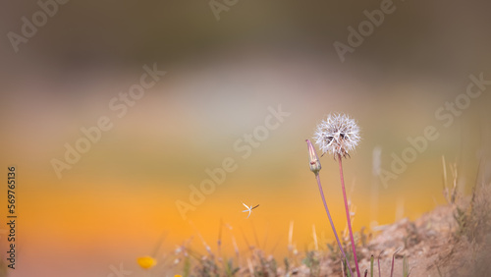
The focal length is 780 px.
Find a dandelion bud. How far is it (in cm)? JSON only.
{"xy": [313, 158], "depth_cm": 64.1}
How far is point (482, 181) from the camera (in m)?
0.815
